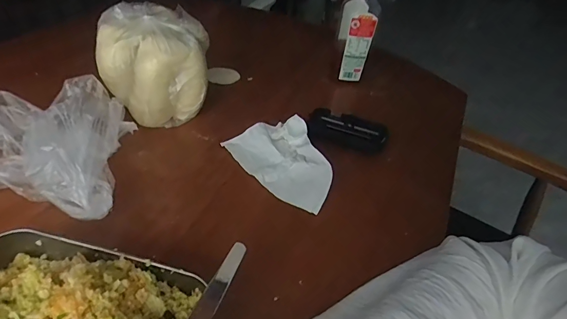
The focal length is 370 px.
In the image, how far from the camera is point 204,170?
18.02 inches

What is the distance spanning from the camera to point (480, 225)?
0.995 meters

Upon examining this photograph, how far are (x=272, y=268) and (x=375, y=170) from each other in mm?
187

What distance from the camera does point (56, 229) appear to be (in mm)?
377

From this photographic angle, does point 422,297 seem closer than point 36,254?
Yes

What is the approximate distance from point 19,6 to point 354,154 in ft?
2.436

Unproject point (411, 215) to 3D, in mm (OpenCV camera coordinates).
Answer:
(147, 64, 430)

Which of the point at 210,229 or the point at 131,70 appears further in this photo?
the point at 131,70

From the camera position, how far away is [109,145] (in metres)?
0.390

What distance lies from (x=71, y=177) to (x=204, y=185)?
0.454 ft

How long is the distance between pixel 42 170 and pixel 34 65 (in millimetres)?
340

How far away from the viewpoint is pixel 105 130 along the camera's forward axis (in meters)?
0.391

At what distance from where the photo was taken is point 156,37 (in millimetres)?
461

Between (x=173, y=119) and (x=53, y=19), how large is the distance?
53.8cm

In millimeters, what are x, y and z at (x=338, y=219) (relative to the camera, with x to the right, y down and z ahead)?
(61, 67, 418)

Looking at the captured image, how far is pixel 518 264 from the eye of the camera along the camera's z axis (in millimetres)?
326

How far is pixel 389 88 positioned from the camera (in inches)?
25.39

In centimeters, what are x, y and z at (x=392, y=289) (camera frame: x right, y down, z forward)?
(9.1, 10.9, 31.2)

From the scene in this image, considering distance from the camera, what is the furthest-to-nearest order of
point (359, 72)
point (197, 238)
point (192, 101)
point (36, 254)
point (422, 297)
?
point (359, 72) > point (192, 101) > point (197, 238) > point (36, 254) > point (422, 297)

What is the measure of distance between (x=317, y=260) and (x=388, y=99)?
347 mm

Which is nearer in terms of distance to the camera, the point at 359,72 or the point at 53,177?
the point at 53,177

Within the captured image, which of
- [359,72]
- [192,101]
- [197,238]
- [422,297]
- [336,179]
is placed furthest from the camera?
[359,72]

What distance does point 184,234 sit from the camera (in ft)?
1.267
